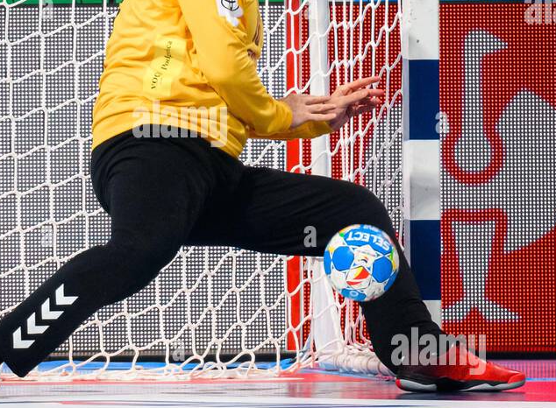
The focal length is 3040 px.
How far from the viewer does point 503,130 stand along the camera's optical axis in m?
11.6

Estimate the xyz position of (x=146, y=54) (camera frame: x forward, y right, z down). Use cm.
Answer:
(825, -36, -41)

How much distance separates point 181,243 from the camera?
8061mm

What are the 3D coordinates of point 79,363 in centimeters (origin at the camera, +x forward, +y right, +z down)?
(1128, -74, 59)

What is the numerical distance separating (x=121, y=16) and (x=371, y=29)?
254 cm

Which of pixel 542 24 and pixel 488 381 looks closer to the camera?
pixel 488 381

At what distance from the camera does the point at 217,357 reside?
10960mm

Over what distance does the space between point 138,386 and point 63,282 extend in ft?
7.00

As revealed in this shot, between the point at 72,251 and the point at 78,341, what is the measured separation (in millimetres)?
357

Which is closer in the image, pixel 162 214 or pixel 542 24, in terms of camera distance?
pixel 162 214

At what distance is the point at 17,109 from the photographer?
11346 mm

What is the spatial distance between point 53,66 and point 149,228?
3581 mm

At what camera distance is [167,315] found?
451 inches

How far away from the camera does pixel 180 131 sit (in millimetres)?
8127

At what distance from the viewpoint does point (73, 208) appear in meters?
11.4

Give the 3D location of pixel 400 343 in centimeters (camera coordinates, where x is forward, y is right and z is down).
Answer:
(874, 35, 40)

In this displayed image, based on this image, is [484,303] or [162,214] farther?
[484,303]

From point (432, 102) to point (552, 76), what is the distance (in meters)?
2.03

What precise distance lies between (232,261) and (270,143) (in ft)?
1.53

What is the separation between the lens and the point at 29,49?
11.3 meters

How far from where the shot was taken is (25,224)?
11376mm
